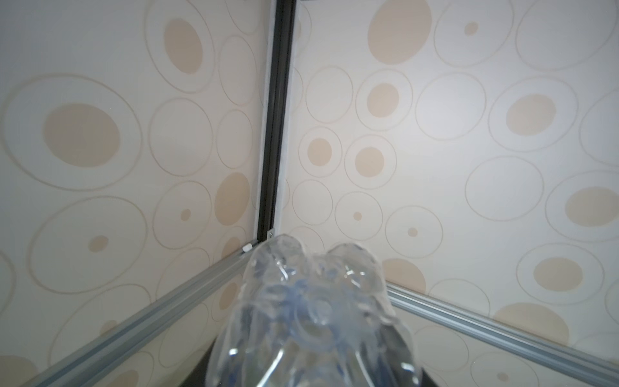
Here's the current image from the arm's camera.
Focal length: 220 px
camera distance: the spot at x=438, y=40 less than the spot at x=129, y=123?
no
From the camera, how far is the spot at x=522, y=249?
Around 0.372m.
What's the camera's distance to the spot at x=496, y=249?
Approximately 0.386m.
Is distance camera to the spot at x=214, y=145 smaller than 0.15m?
no
